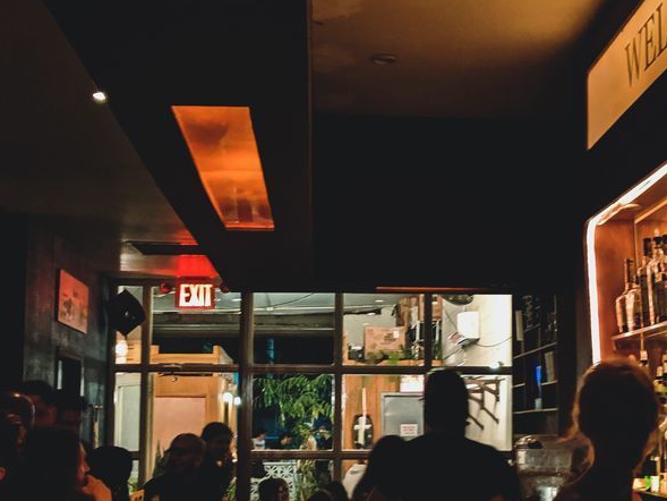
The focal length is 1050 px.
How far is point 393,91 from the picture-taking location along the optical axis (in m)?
5.50

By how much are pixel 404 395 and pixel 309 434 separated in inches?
42.6

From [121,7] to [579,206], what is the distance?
3.21 metres

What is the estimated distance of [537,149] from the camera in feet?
19.7

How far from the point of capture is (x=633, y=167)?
4.00m

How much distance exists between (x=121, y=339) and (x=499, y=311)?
161 inches

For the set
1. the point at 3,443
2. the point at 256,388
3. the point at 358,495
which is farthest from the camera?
the point at 256,388

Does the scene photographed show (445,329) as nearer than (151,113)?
No

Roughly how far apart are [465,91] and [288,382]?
5.74 metres

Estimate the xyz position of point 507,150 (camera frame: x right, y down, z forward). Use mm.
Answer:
(1002, -572, 6004)

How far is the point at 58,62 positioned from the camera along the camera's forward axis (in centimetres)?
491

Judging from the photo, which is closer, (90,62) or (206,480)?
(90,62)

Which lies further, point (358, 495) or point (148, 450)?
point (148, 450)

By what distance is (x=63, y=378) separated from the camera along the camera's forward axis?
958cm

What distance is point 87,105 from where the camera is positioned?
5.56m

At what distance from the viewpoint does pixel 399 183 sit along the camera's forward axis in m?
6.03

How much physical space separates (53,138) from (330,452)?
527 centimetres

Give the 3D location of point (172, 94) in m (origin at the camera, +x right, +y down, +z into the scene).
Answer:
(-0.42, -0.41, 2.86)

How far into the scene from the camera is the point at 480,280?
5980 mm

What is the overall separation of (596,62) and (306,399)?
665 centimetres

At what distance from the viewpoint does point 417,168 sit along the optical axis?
6027 millimetres

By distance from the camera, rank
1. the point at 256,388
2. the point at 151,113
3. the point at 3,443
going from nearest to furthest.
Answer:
the point at 151,113 → the point at 3,443 → the point at 256,388

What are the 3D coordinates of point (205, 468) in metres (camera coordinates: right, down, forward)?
(-0.79, 1.36, 6.52)
